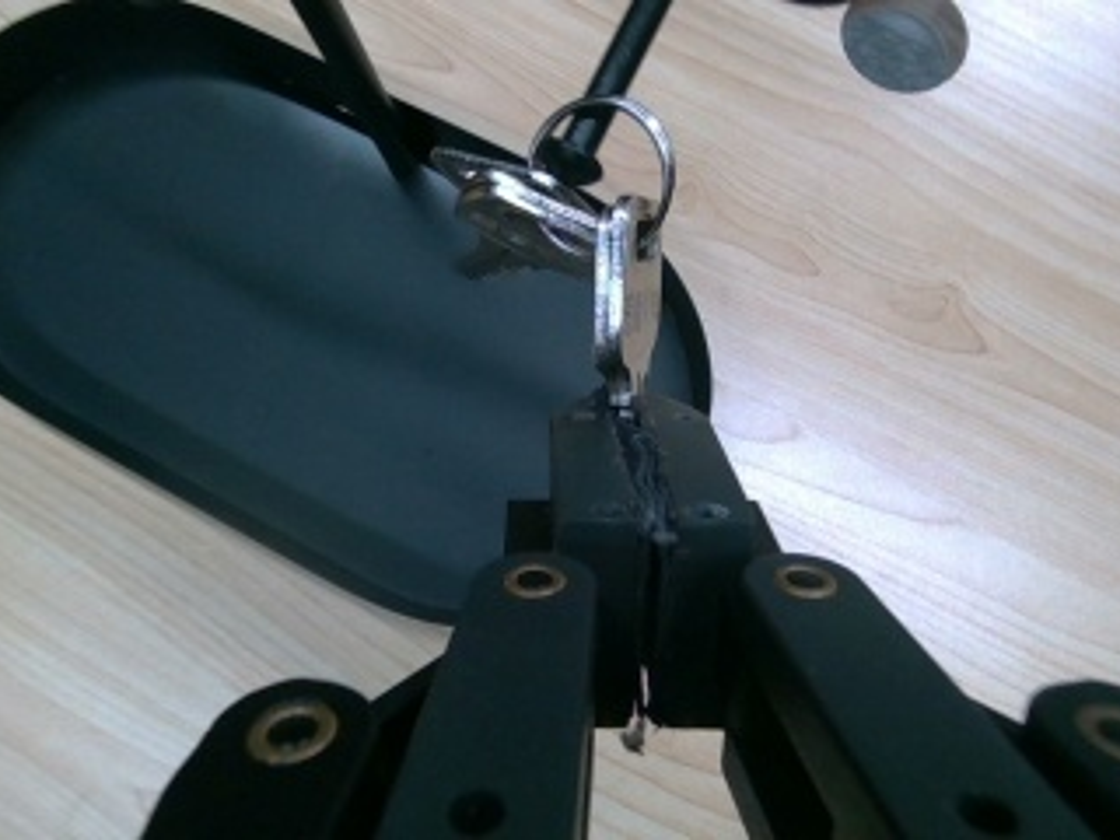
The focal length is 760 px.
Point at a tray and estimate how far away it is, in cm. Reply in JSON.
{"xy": [257, 330], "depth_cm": 28.0}
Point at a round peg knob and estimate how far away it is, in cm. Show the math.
Location: (901, 36)
Edge pixels: (845, 47), (967, 47)
Size in the image = 967 − 845 = 122 px
Real size ≈ 4.8 cm
Distance = focal length × real size ÷ size in the image = 760 × 4.8 ÷ 122 = 29.9 cm
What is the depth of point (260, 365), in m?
0.278
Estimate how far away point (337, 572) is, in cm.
26.5
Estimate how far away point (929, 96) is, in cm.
29.1
